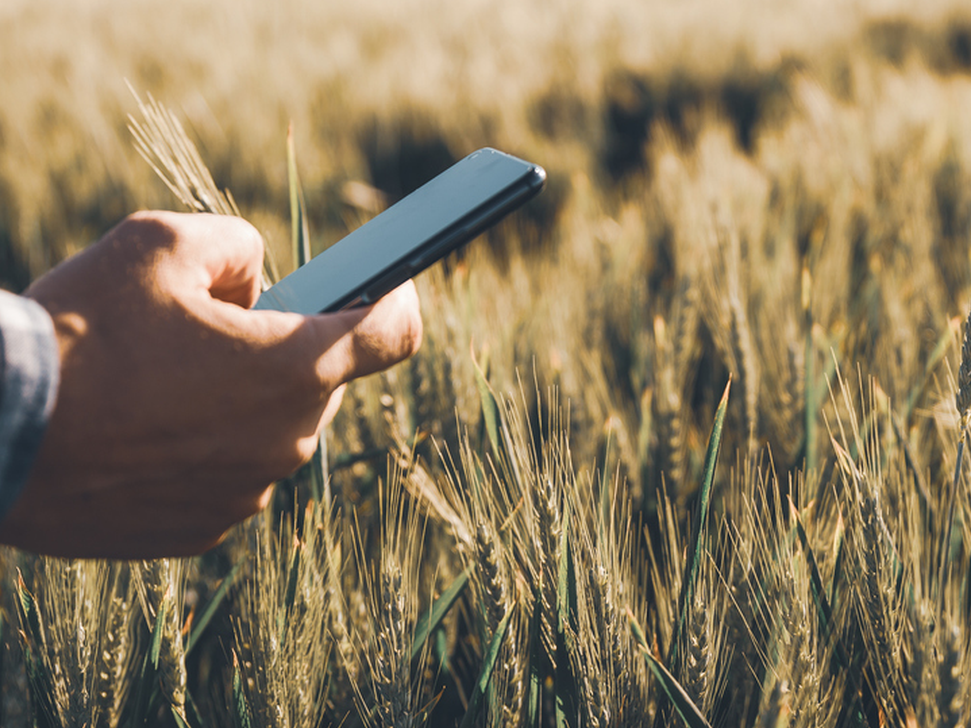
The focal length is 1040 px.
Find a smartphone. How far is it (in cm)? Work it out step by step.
Location: (411, 234)
Opposite edges: (254, 308), (539, 166)
Apparent size = sqrt((539 - 254)^2 + (308 - 166)^2) = 318 px
True size ≈ 13.3 cm
Distance from the camera = focal length * true size / apparent size = 1040 * 13.3 / 318 = 43.5 cm
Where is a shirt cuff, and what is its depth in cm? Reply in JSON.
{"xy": [2, 436], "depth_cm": 34.3}
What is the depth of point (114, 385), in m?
0.365
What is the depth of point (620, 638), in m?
0.409
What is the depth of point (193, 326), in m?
0.369
